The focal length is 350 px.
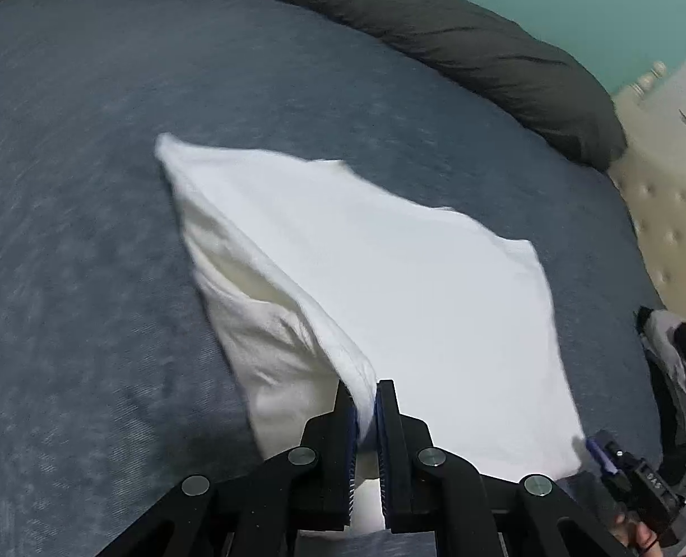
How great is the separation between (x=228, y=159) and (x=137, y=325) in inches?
5.88

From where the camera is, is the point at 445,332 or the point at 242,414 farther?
the point at 445,332

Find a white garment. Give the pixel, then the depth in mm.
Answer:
(408, 296), 273 mm

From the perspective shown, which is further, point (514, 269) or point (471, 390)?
point (514, 269)

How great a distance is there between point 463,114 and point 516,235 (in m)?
0.310

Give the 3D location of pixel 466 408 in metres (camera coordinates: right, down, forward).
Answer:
(0.096, 0.102, 0.246)

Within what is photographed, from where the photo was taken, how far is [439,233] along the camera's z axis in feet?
1.096

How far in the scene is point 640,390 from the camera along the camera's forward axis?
45.3cm

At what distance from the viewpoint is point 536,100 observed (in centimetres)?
70.8

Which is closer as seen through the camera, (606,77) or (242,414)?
(242,414)

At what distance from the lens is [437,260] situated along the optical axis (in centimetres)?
31.2

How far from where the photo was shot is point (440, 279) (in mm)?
301

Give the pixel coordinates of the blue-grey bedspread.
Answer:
(54, 250)

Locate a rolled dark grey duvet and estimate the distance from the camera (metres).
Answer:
[418, 27], 0.605 metres

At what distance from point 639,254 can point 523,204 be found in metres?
0.630

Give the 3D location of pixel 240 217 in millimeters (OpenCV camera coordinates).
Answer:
(-72, -43, 232)

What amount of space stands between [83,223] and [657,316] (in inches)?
36.85

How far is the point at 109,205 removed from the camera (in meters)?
0.223

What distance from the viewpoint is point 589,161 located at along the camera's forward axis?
83.6 centimetres

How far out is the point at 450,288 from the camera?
11.89 inches
